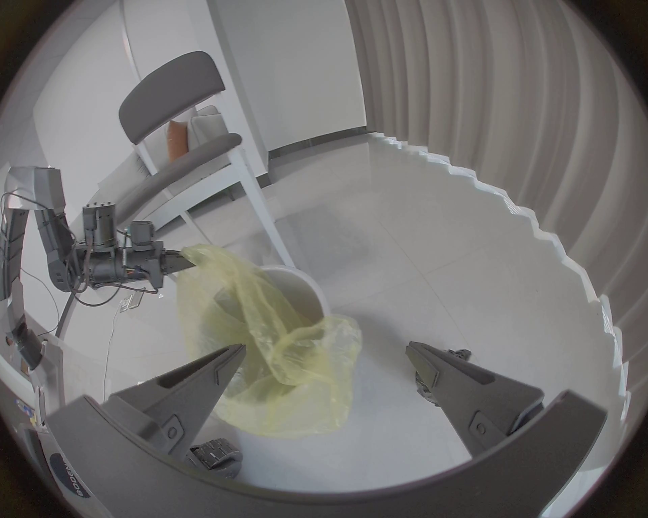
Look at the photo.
Comparing the point at (355, 236) with the point at (292, 113), the object at greater depth is the point at (292, 113).
From the lens, the point at (416, 161) is about 41.0 inches away.
The Euclidean distance from the point at (378, 186) to the point at (456, 224) measures 17.7 inches.
The point at (400, 391) is at a depth of 12.4 inches.
The picture puts the point at (318, 105) at a depth of 54.8 inches.
In camera coordinates, the point at (456, 224) has a depth of 23.5 inches.
From the point at (318, 105) to the point at (400, 391) it is 84.0 inches.
